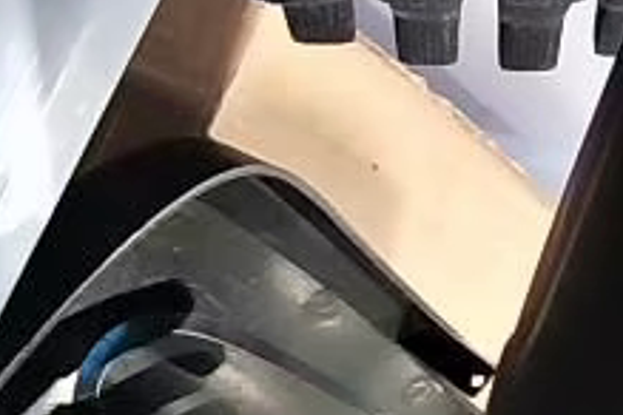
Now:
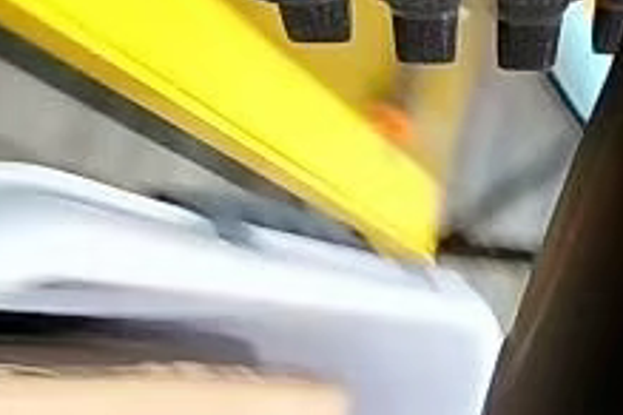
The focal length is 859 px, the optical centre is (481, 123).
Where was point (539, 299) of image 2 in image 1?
on the gripper
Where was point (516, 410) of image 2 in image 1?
on the gripper
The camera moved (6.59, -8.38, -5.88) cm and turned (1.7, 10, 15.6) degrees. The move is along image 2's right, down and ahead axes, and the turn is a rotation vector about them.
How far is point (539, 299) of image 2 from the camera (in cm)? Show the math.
Match in image 1: it moves with the camera, so can't triangulate
Estimated depth: about 7.7 cm
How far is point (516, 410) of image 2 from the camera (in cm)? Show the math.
Match in image 1: it moves with the camera, so can't triangulate
Estimated depth: about 7.8 cm
